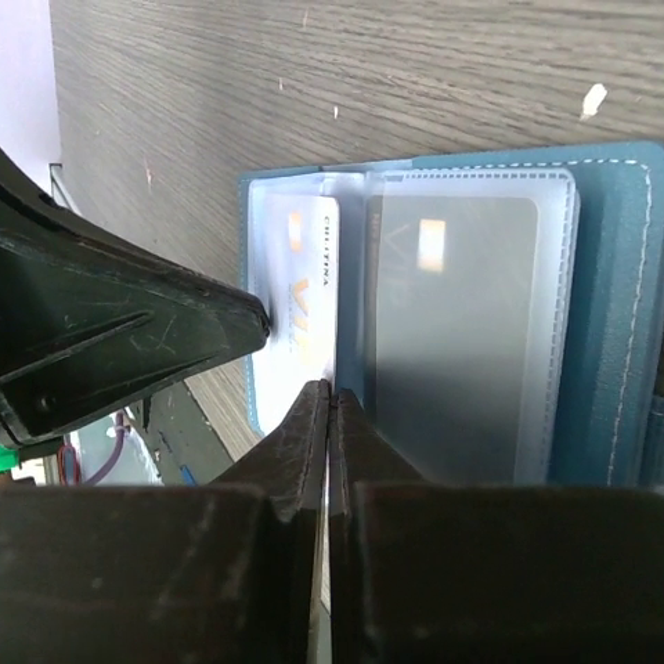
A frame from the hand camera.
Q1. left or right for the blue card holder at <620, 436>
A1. right

